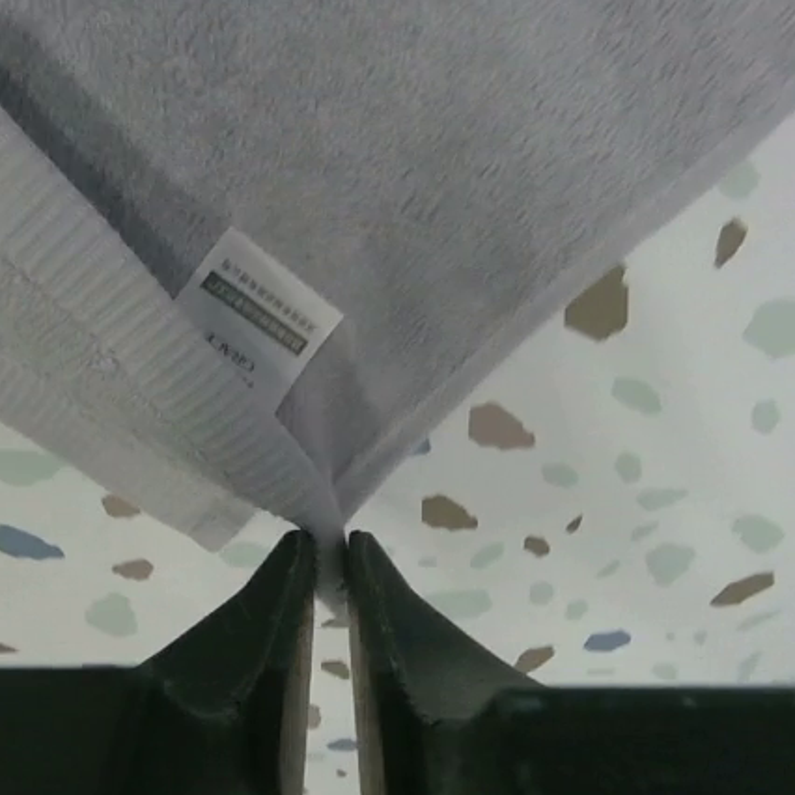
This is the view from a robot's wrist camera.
<question>Project the fingertip-to-small white label vector onto the approach axis: how long is it in metres? Answer in JSON.</question>
<answer>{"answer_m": 0.033}</answer>
<question>Must the end effector translate rightward to align with the small white label? Answer in JSON.</question>
<answer>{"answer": false}</answer>
